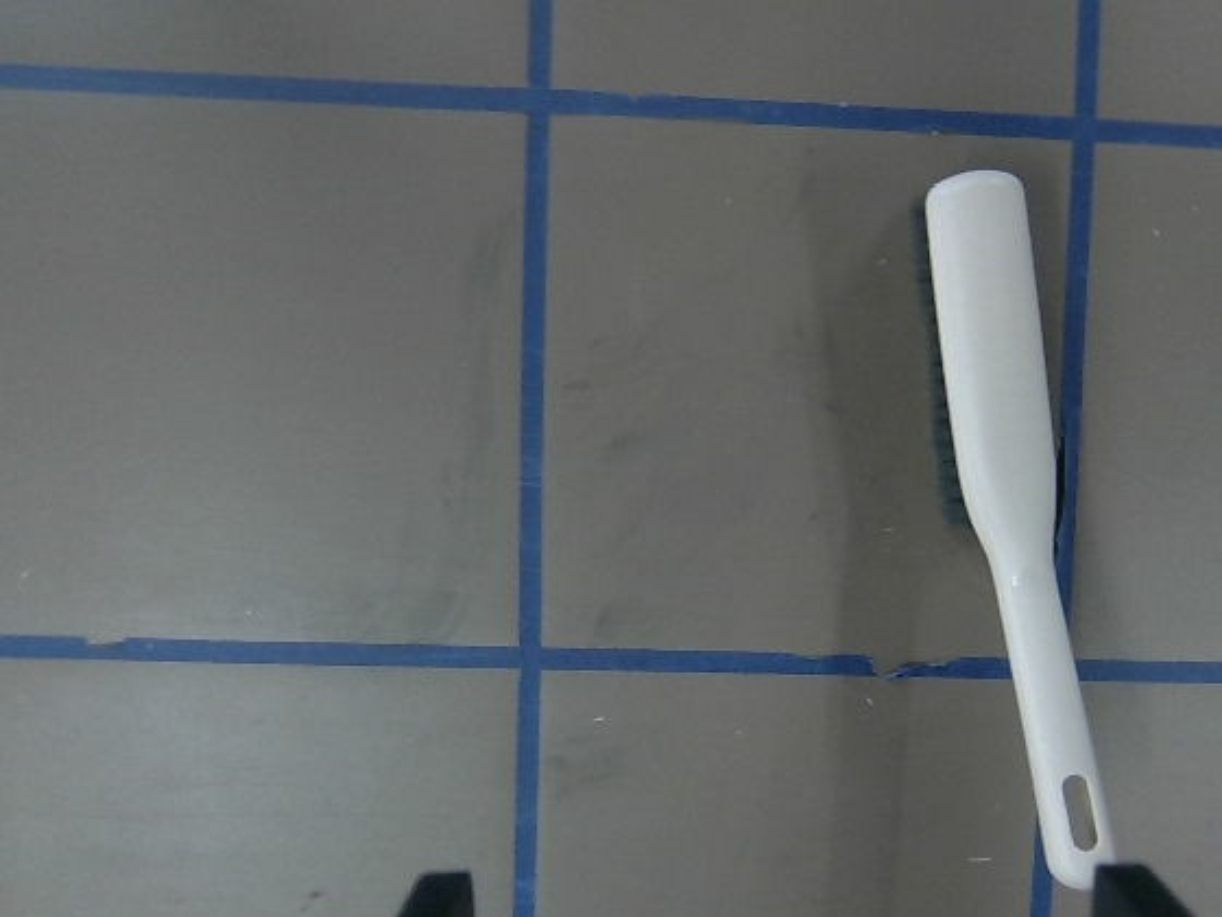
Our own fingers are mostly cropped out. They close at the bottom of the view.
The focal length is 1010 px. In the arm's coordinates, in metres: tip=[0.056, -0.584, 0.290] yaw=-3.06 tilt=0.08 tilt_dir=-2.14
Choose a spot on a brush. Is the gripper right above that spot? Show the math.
Brush: at (976, 208)
Going straight down, the gripper lands at: (700, 638)
Error right in the image ≈ 0.107 m
Error up in the image ≈ 0.171 m
Image right, in the arm's axes = (cos(yaw), sin(yaw)) = (cos(-3.06), sin(-3.06)) = (-0.997, -0.082)
Image up, in the arm's axes = (-sin(yaw), cos(yaw)) = (0.082, -0.997)
Move = error right × image right + error up × image up = 0.107 × (-0.997, -0.082) + 0.171 × (0.082, -0.997) = (-0.093, -0.179) m
New position = tip + move = (0.056, -0.584) + (-0.093, -0.179) = (-0.037, -0.763) m
Distance to move = √((-0.093)² + (-0.179)²) = 0.202 m
Lined up (within 0.02 m)? 0.202 ≥ 0.02, so no
